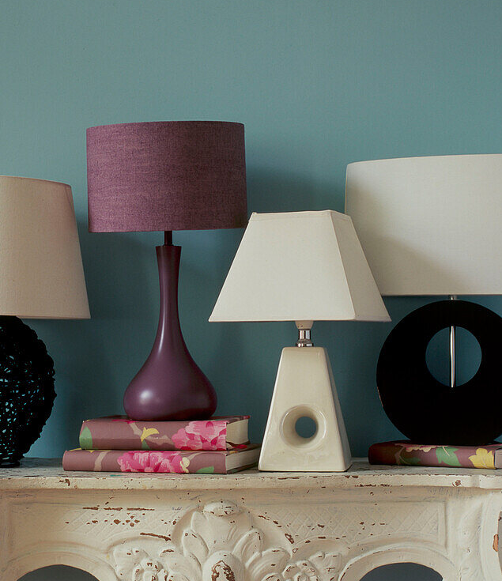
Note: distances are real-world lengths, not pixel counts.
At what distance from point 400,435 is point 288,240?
18.1 inches

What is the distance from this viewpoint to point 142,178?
1251 mm

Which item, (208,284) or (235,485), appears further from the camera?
(208,284)

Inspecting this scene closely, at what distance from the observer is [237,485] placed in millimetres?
1147

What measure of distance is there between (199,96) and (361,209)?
39cm

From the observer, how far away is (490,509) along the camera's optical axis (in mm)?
1131

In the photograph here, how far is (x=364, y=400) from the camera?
144cm

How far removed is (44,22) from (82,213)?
35cm

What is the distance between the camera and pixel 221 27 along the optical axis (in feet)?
4.92

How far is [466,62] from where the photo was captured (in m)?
1.46

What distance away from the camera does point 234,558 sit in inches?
45.5

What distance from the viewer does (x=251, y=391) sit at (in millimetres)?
1459

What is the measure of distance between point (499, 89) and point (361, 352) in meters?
0.50

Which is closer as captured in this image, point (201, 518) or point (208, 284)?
point (201, 518)

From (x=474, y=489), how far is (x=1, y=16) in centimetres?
114

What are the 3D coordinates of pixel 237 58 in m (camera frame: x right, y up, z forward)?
(-0.02, 0.40, 1.49)

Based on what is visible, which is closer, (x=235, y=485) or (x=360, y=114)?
(x=235, y=485)

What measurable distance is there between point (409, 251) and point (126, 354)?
53 centimetres

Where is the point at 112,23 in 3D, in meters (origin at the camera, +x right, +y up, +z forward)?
(-0.25, 0.47, 1.52)

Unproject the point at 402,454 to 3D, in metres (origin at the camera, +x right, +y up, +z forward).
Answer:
(0.22, -0.24, 1.24)

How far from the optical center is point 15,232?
4.14 feet
